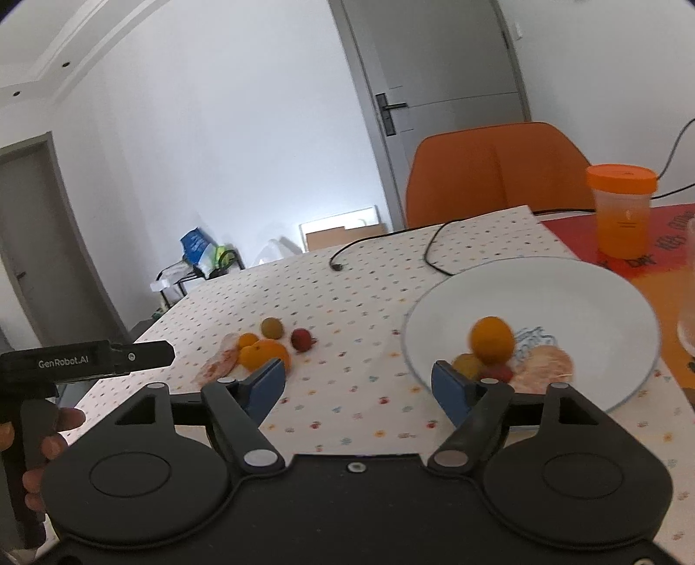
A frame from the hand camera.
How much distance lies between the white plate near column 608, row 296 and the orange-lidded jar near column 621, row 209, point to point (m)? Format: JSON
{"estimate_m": 0.145}
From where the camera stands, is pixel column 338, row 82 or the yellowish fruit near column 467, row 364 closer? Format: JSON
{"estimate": "yellowish fruit near column 467, row 364"}
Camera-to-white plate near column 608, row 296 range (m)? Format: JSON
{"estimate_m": 0.213}
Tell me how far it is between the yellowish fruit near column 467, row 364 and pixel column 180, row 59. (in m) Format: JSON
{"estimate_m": 2.215}
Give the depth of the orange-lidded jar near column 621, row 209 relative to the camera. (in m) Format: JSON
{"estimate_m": 0.271}
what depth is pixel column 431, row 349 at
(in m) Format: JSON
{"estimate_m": 0.235}
